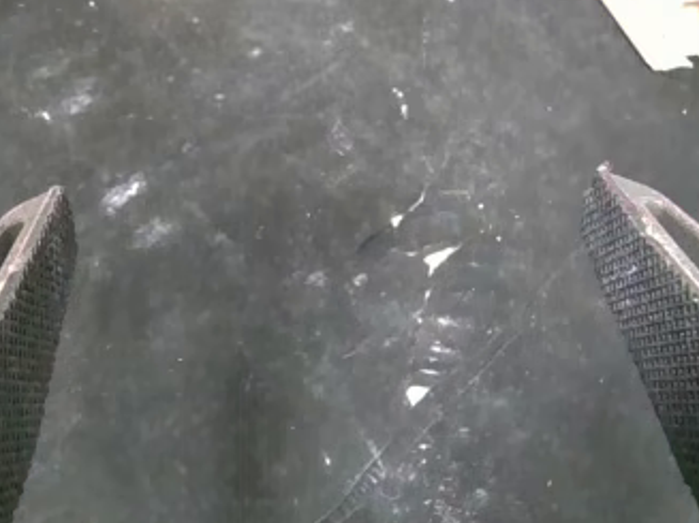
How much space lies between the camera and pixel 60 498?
0.604 feet

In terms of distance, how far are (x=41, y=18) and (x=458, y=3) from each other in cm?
15.8

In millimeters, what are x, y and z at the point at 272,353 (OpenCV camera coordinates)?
(-24, 28, 214)

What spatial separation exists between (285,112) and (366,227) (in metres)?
0.050

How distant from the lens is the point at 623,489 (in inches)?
9.21

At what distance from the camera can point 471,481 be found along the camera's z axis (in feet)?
0.721

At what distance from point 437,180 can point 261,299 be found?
3.07 inches

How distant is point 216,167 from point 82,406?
0.087m

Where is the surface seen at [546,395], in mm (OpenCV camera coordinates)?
(63, 44, 236)

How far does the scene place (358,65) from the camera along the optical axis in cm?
25.3

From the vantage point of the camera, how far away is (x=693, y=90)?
0.973ft

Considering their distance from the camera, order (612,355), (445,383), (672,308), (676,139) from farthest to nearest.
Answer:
(676,139), (612,355), (445,383), (672,308)

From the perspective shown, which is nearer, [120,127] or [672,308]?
[672,308]

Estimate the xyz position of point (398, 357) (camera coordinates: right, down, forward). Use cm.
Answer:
(1.5, 3.0, 22.6)

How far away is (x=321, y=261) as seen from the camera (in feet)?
0.745

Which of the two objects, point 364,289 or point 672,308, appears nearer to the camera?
point 672,308

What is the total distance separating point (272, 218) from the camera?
0.226 metres

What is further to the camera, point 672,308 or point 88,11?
point 88,11

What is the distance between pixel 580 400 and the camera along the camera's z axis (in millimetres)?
239

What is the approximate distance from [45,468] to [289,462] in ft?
0.226

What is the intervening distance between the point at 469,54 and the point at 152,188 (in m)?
0.134

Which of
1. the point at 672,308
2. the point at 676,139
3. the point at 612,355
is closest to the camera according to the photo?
the point at 672,308

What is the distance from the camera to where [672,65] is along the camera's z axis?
296 mm
